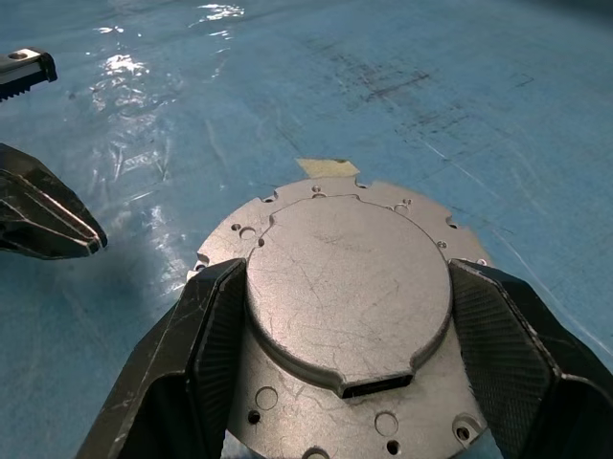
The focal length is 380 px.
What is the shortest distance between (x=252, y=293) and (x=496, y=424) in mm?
59

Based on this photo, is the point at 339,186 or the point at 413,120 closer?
the point at 339,186

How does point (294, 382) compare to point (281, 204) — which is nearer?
point (294, 382)

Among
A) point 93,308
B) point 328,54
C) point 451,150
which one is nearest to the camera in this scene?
point 93,308

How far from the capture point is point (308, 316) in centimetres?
8.8

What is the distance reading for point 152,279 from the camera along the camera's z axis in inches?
6.42

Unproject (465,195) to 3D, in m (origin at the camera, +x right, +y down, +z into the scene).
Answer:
(0.079, -0.018, 0.183)

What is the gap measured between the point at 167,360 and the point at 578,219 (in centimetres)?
18.1

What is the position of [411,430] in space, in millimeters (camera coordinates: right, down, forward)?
(22, 41, 77)

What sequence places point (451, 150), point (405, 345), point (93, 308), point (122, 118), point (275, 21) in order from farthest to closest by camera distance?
point (275, 21) > point (122, 118) > point (451, 150) > point (93, 308) > point (405, 345)

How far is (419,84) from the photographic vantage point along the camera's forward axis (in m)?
0.260

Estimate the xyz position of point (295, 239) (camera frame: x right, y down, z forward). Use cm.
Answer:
(-0.2, 0.2, 10.6)

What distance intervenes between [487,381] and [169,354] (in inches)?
2.54

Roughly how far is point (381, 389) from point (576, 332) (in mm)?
96

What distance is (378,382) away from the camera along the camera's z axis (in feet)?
0.259

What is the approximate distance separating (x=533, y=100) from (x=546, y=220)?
0.109 meters

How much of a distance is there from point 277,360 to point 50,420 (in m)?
0.096

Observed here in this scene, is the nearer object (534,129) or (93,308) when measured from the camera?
(93,308)

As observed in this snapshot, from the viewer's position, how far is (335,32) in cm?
33.6

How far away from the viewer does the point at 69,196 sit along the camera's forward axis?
0.392ft

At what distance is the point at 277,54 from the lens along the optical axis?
31.2 cm

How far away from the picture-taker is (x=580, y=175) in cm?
18.6

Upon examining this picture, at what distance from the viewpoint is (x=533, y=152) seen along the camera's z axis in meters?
0.201
